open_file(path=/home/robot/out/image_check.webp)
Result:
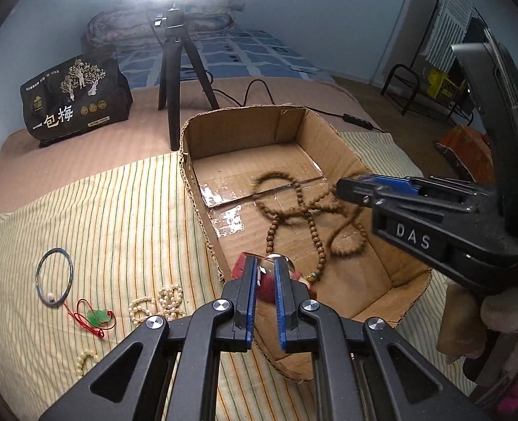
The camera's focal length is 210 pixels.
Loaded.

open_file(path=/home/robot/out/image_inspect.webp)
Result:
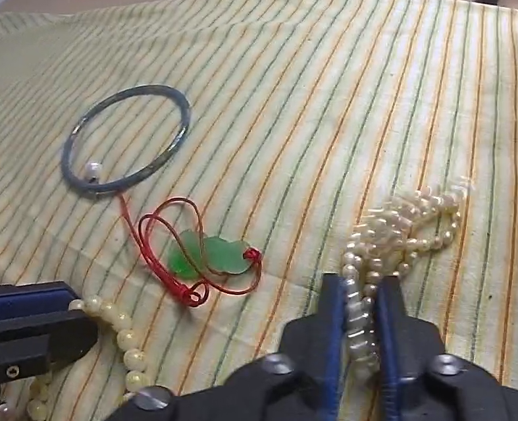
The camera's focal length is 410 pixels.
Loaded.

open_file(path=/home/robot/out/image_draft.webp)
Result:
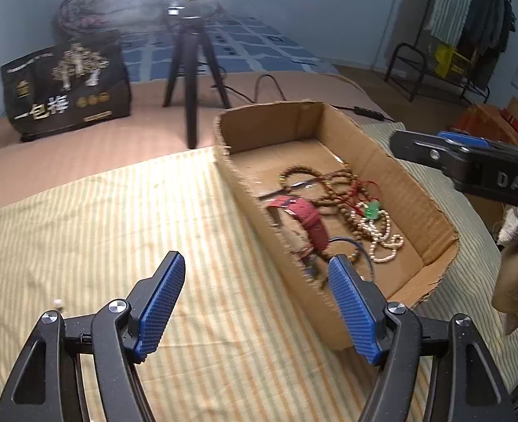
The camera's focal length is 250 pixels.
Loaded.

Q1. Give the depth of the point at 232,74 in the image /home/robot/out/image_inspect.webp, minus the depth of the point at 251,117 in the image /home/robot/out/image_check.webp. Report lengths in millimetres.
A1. -49

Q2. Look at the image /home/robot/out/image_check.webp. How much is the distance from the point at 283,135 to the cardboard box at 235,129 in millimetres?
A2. 73

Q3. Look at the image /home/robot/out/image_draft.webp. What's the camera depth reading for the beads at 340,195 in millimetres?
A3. 282

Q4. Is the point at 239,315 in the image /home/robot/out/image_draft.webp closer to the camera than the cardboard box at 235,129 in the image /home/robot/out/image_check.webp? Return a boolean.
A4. True

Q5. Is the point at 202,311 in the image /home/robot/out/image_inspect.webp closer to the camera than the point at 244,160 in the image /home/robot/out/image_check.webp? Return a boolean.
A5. True

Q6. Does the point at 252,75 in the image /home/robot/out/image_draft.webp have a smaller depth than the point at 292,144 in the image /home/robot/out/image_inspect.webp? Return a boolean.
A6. False

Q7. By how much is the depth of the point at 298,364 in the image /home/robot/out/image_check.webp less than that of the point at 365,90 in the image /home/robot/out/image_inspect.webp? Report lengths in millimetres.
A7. 42

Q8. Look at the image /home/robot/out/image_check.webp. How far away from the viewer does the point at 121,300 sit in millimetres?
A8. 157

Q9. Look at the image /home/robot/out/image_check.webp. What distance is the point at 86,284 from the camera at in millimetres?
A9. 156

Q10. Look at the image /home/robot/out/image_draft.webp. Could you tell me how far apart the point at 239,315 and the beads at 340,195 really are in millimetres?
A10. 173

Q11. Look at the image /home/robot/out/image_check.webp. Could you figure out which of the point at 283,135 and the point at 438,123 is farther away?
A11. point at 438,123

